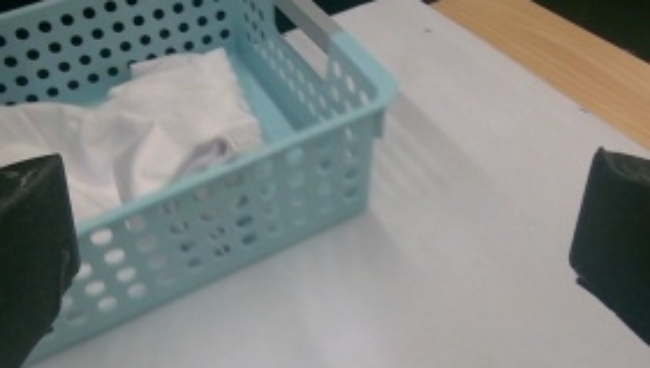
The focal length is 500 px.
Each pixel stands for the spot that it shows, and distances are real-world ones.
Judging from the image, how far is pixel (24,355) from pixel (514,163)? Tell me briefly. Around 292 mm, point to point.
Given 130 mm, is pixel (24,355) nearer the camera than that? Yep
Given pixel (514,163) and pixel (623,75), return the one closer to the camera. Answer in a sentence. I'd say pixel (514,163).
